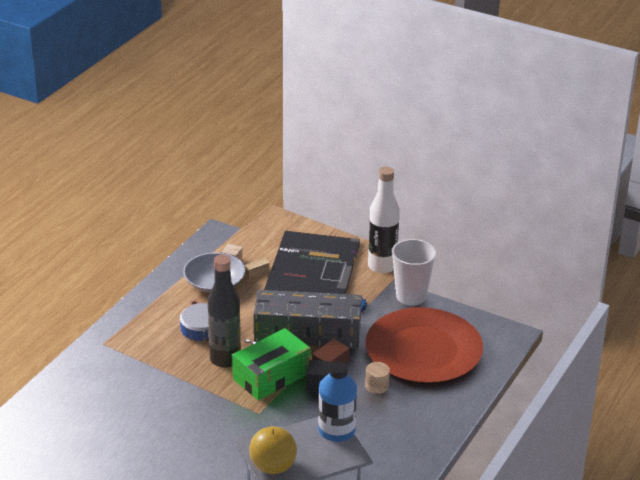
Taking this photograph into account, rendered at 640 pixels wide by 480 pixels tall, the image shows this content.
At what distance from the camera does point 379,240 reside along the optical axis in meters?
3.067

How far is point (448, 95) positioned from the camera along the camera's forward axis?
320.0 centimetres

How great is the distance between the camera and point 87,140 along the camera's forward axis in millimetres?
5172

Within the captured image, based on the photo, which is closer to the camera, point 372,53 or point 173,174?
point 372,53

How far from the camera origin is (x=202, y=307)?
2953 millimetres

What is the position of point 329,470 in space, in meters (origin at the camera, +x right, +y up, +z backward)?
(0.016, -0.382, -2.507)

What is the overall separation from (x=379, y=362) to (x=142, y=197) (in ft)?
7.260

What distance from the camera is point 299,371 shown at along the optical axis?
9.264 feet

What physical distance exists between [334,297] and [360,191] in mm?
580

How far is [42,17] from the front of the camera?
5260 millimetres

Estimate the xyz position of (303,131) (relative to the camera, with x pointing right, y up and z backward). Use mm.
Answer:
(-38, 248, -3452)

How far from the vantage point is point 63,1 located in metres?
5.363

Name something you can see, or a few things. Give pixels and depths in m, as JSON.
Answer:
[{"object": "box", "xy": [309, 316], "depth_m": 2.876}, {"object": "cylinder", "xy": [377, 377], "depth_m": 2.783}]

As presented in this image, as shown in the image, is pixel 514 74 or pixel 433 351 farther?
pixel 514 74

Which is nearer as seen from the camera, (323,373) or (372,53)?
(323,373)

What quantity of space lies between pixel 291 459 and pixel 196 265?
2.377 ft

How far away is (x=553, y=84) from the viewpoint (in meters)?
3.057

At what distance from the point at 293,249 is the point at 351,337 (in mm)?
332
